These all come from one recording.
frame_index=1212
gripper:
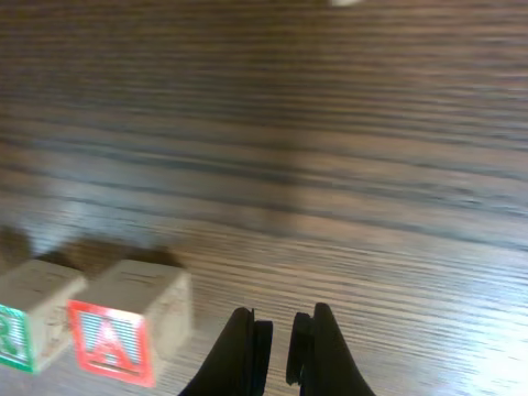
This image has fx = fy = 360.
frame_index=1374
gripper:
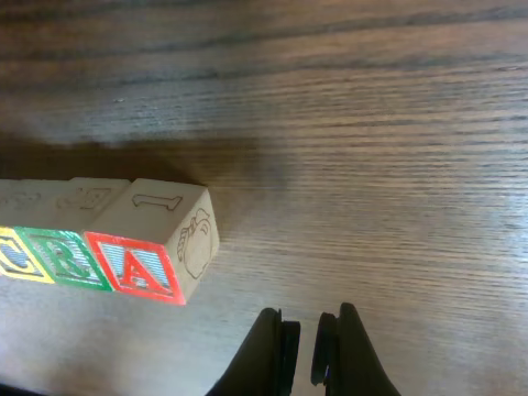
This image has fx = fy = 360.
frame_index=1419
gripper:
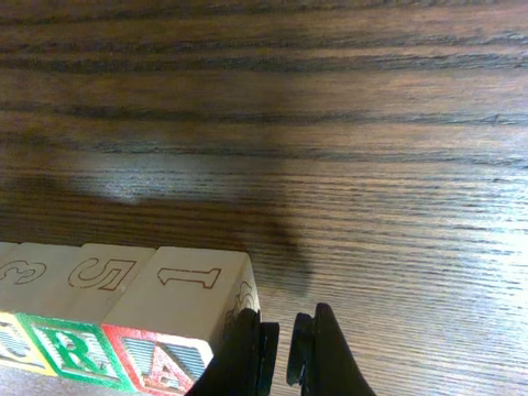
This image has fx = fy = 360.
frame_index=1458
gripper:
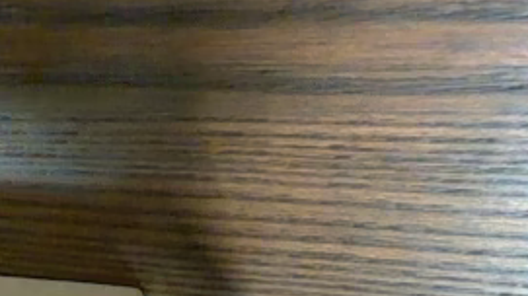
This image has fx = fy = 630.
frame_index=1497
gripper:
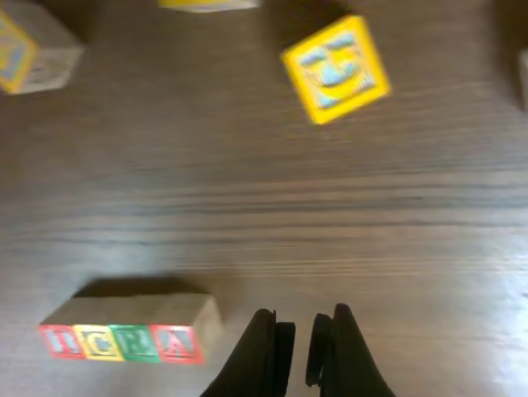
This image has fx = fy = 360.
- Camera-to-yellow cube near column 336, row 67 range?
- 0.133 m
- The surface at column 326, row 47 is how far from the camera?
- 0.131 m
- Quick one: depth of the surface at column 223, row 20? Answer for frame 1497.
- 0.168 m
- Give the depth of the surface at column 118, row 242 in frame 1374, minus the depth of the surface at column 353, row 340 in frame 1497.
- 0.043 m
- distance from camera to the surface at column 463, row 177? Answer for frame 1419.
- 0.075 m
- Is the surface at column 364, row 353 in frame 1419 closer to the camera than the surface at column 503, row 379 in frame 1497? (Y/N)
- Y
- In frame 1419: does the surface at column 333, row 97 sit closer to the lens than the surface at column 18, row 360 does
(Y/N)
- Y
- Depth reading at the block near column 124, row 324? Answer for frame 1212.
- 0.114 m
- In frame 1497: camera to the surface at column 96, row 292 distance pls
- 0.264 m
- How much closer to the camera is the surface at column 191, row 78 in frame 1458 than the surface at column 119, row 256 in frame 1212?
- 0.066 m
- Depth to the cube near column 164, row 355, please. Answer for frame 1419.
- 0.088 m
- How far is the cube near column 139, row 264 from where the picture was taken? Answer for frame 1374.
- 0.121 m
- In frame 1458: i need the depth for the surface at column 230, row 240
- 0.092 m
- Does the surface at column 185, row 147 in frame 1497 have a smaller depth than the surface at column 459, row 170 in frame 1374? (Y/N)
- N
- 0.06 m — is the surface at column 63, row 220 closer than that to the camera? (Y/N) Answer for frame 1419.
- N
